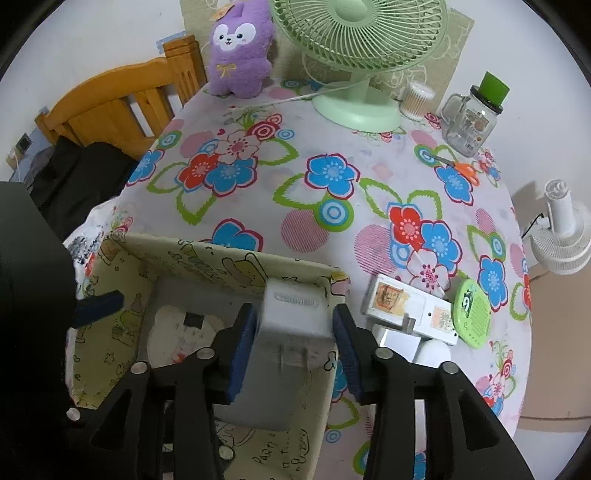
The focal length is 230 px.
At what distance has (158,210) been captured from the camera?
26.8cm

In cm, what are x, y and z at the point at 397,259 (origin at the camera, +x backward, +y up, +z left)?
(-24.8, -0.7, -12.2)

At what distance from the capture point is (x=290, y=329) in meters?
0.101

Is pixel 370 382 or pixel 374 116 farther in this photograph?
pixel 374 116

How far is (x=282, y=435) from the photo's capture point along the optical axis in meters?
0.153

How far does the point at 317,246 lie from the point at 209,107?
14.19 inches

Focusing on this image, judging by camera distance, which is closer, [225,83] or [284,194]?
[284,194]

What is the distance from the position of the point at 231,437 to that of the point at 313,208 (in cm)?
25.4

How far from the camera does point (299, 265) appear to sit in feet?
0.461

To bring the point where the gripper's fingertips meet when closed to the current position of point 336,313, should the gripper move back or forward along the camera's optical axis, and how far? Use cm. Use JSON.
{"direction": "back", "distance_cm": 2.0}

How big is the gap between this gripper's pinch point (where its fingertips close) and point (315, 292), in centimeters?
2.1

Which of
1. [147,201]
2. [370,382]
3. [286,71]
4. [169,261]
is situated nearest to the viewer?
[370,382]

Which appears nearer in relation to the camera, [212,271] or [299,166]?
[212,271]

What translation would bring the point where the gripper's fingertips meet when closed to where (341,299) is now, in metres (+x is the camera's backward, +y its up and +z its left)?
(-0.004, 0.009, -0.028)

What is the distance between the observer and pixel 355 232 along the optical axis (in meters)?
0.259

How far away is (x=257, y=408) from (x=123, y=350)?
0.143 meters

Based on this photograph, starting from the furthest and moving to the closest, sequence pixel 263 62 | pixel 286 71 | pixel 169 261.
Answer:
1. pixel 286 71
2. pixel 263 62
3. pixel 169 261

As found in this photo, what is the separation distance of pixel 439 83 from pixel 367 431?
62.8 centimetres

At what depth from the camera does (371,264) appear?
9.63 inches

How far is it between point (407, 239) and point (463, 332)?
134mm

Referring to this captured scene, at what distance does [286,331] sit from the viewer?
0.101m

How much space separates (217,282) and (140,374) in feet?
0.442

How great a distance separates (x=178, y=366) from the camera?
0.072 m

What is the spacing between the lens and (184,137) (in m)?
0.327

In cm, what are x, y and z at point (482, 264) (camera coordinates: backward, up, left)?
(-24.6, -1.7, -27.3)

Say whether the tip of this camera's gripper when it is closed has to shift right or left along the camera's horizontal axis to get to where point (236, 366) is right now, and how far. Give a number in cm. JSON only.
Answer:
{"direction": "left", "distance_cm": 2.2}

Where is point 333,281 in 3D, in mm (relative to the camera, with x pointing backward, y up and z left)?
(-139, -18, -25)
